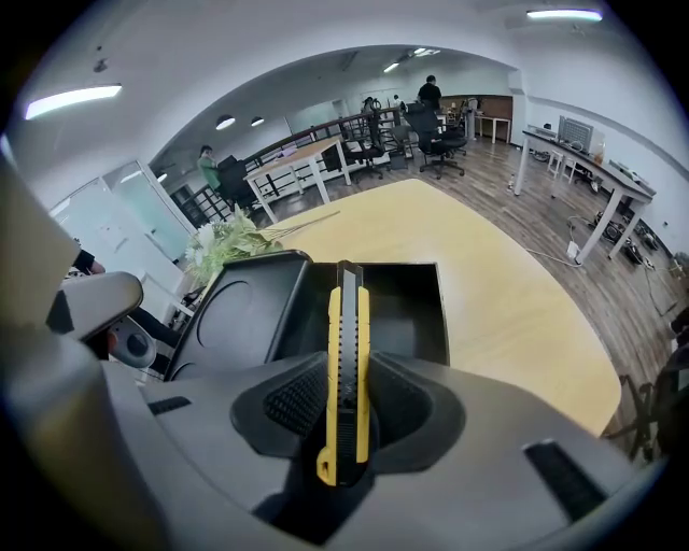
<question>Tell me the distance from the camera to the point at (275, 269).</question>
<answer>158 mm.</answer>
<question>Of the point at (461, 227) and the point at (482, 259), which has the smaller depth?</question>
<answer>The point at (482, 259).</answer>
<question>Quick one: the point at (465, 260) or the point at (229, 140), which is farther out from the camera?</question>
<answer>The point at (229, 140).</answer>
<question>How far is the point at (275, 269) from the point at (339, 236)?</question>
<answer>161 mm.</answer>
